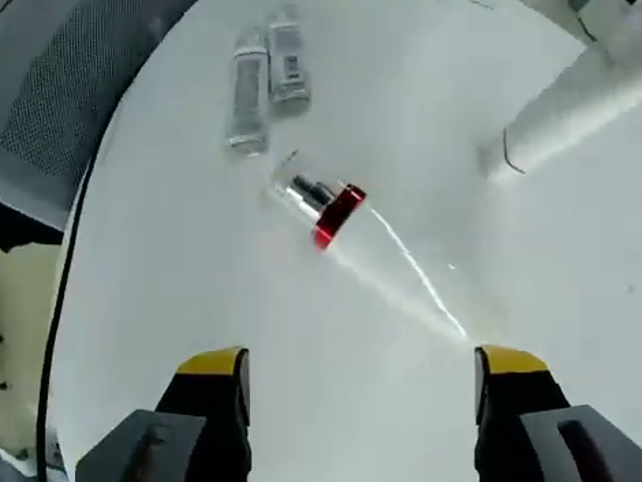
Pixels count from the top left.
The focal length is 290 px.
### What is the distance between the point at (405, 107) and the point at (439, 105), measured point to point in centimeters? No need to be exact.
About 3 centimetres.

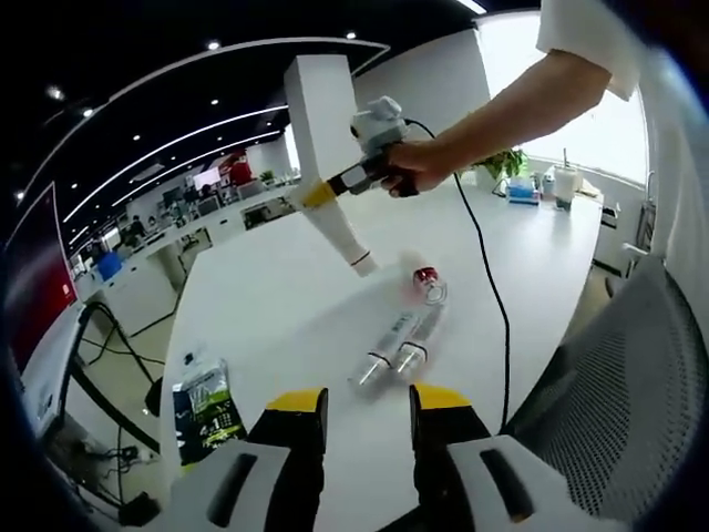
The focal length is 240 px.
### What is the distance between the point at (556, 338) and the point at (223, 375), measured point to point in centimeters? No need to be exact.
About 45 centimetres.

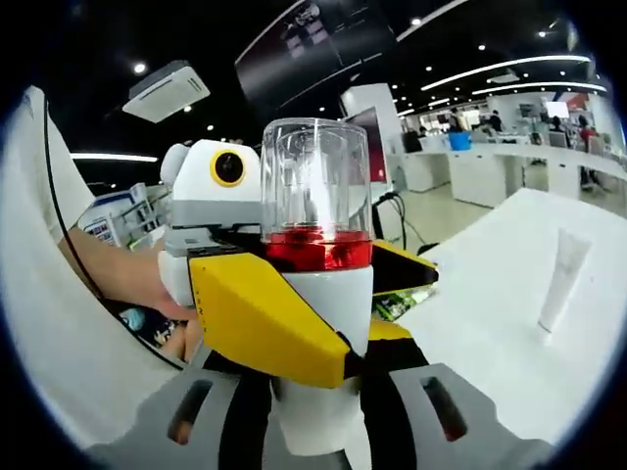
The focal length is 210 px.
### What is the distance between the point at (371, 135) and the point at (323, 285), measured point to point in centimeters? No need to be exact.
About 55 centimetres.

